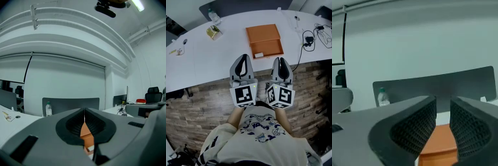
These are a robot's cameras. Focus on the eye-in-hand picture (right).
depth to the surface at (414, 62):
98 centimeters
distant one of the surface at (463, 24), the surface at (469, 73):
the surface at (463, 24)
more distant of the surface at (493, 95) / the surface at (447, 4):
the surface at (447, 4)
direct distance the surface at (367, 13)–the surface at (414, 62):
74 centimeters
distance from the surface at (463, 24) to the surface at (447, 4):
26 centimeters
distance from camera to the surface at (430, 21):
89 centimeters
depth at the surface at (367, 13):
100 centimeters
